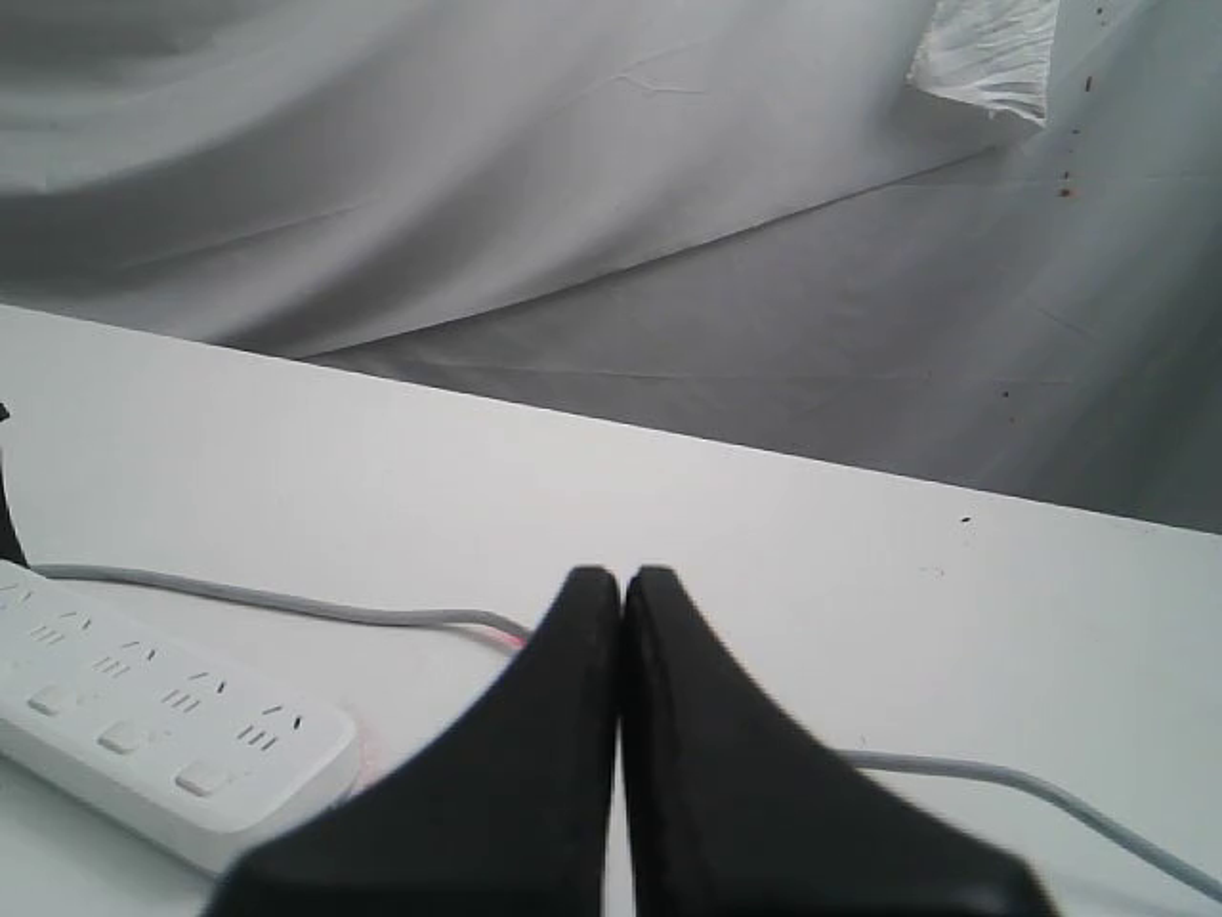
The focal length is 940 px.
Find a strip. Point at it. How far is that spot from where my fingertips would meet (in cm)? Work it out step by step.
Where the fingertips would meet: pixel (621, 682), depth ~ 12.0 cm
Strip: pixel (153, 726), depth ~ 37.3 cm
Forward = object depth - fingertip depth = 37.3 - 12.0 = 25.3 cm
Right of the fingertips ~ -18.0 cm
Down from the fingertips ~ 8.8 cm
Straight-line distance = sqrt(forward**2 + right**2 + down**2) = sqrt(25.3**2 + (-18.0)**2 + 8.8**2) = 32.3 cm
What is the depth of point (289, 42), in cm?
118.0
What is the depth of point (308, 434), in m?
0.700
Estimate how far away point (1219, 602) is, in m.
0.553
